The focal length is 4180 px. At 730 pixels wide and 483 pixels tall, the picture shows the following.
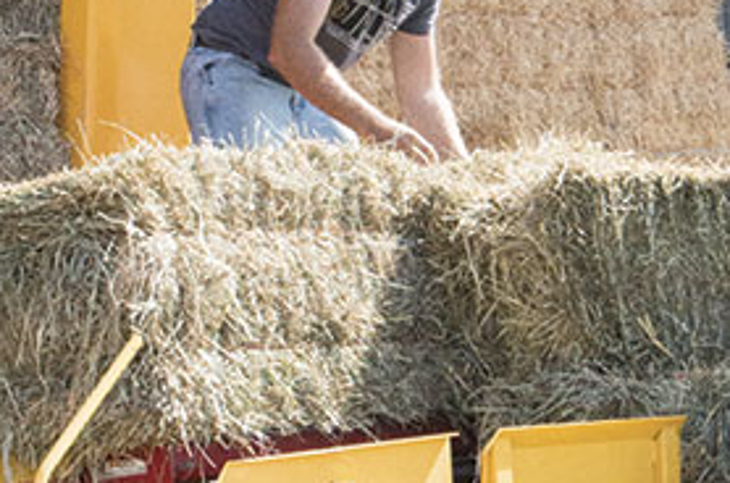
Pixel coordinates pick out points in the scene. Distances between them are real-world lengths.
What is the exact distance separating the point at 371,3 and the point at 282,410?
156 inches

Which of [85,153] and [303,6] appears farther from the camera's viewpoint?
[85,153]

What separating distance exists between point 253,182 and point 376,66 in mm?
9672

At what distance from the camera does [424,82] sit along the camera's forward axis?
41.6 ft

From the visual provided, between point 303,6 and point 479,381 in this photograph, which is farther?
point 303,6

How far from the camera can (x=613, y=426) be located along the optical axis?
7.62 meters

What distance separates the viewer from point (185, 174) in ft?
25.9

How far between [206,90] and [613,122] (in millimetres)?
9251

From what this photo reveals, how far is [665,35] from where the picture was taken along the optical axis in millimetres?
21269

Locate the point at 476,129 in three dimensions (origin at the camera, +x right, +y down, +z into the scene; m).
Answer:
(0.52, -0.52, 19.35)

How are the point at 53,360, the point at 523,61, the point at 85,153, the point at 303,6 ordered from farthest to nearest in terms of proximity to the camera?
the point at 523,61 → the point at 85,153 → the point at 303,6 → the point at 53,360

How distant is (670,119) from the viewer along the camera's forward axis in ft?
69.5

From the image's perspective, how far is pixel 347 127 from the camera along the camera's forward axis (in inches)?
435

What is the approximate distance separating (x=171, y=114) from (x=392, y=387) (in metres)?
4.69

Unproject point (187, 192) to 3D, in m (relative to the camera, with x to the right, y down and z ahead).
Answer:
(-0.33, -0.09, 7.87)

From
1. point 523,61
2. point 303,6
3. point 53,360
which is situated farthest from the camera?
point 523,61

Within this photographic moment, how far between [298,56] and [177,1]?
2112 millimetres

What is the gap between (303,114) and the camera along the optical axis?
38.4ft

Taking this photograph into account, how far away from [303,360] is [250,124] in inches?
132

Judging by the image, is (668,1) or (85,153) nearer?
(85,153)

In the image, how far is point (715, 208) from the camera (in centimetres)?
917

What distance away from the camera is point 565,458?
7.49 meters

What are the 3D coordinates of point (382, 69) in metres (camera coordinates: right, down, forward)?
(0.07, -0.74, 17.92)
